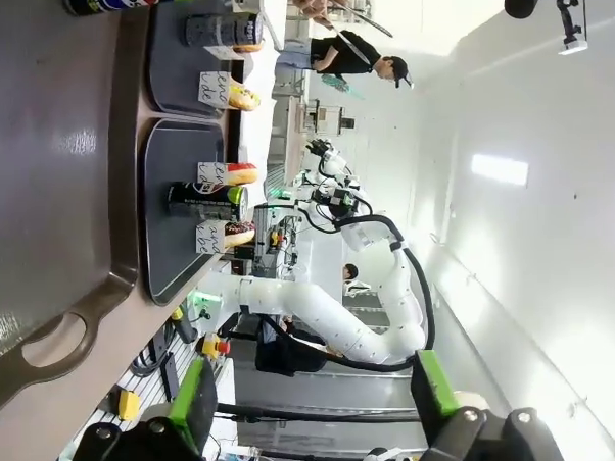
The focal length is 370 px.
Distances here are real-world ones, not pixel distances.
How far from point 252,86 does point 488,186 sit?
2.27m

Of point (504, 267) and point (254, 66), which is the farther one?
point (504, 267)

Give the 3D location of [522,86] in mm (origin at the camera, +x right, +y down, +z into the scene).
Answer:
(1399, -974, 2018)

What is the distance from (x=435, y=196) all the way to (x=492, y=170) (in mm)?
1091

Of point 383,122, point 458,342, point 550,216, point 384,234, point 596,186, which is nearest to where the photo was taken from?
point 384,234

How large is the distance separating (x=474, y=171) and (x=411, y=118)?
129.6cm

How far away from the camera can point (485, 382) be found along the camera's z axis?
2323 mm

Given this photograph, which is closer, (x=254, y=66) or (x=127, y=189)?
(x=127, y=189)

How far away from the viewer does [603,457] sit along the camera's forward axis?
1.05 m

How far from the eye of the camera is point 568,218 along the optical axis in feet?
5.38

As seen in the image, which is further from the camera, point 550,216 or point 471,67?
point 471,67

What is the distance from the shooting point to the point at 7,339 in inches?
7.96

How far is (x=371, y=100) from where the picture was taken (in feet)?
12.39

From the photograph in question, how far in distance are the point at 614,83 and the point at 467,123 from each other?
5.380 ft

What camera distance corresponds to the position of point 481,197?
262.6 centimetres

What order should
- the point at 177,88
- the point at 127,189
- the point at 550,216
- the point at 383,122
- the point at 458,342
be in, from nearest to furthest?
1. the point at 127,189
2. the point at 177,88
3. the point at 550,216
4. the point at 458,342
5. the point at 383,122

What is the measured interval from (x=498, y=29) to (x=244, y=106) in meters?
2.52

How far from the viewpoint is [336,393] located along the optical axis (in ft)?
10.20

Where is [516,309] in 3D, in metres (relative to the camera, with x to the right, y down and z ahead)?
(1.353, 0.496, 2.086)

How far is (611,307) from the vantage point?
125.7cm

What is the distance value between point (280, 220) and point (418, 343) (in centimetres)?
187.9

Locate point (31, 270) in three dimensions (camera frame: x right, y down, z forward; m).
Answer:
(-0.220, 0.028, 0.235)

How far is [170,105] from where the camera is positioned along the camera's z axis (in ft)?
1.59
